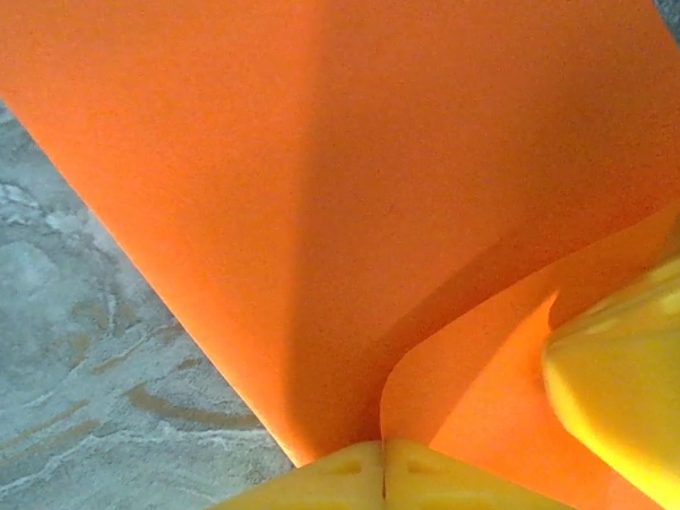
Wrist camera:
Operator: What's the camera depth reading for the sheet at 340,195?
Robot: 8.6cm.
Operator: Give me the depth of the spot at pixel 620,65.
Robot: 9.3cm.
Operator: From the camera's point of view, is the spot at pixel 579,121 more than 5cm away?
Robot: Yes.
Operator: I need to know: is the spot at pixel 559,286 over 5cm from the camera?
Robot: Yes.
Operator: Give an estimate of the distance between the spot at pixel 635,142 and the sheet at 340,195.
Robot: 5.8cm.
